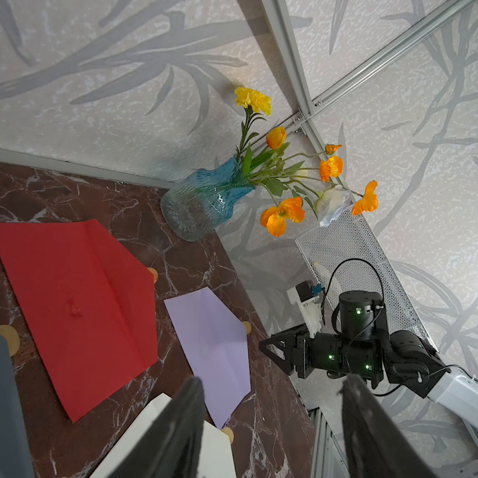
Question: Is the red envelope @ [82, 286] left or right of the robot hand?
Answer: Left.

Question: From the tips of the fingers, how far is it to the small tan disc @ [8, 332]?
Answer: 0.246 m.

Question: Is the red envelope beyond where the jaws end up after a 0.4 m advance along their pointing direction?
Answer: No.

